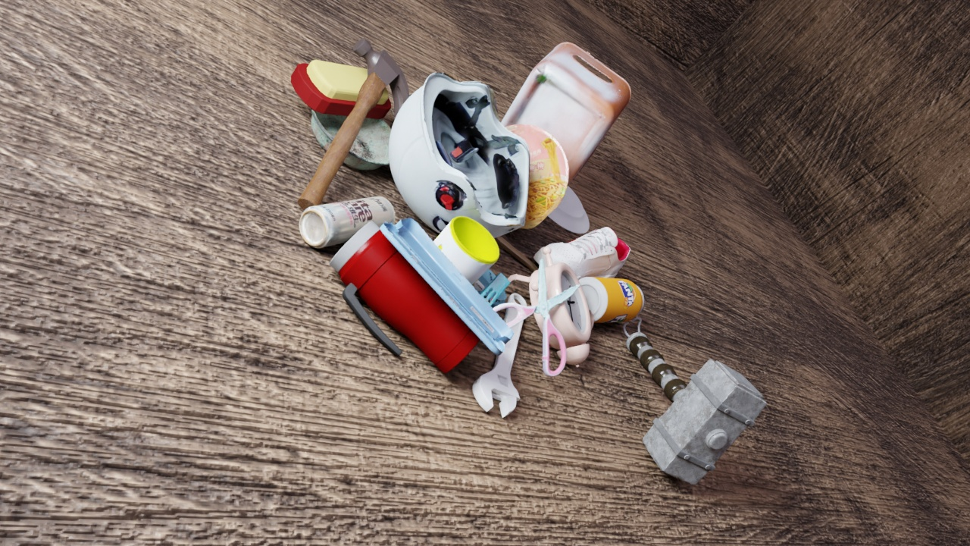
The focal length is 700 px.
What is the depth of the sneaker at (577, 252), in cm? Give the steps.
Opposite edges: (534, 259), (616, 234)
Actual size across the line of sight ≈ 15.6 cm
Size in the image = sqrt((616 - 534)^2 + (259 - 234)^2) = 86 px
Distance = focal length * actual size / size in the image = 700 * 15.6 / 86 = 127.0 cm
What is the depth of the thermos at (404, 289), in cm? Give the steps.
Opposite edges: (346, 244), (457, 366)
Actual size across the line of sight ≈ 20.5 cm
Size in the image = sqrt((457 - 346)^2 + (366 - 244)^2) = 165 px
Distance = focal length * actual size / size in the image = 700 * 20.5 / 165 = 87.0 cm
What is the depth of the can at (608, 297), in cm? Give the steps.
Opposite edges: (586, 299), (644, 299)
Actual size across the line of sight ≈ 10.3 cm
Size in the image = 644 - 586 = 58 px
Distance = focal length * actual size / size in the image = 700 * 10.3 / 58 = 124.3 cm
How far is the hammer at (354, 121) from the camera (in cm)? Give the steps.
Opposite edges: (366, 40), (304, 208)
Actual size across the line of sight ≈ 25.7 cm
Size in the image = sqrt((366 - 304)^2 + (208 - 40)^2) = 179 px
Distance = focal length * actual size / size in the image = 700 * 25.7 / 179 = 100.5 cm
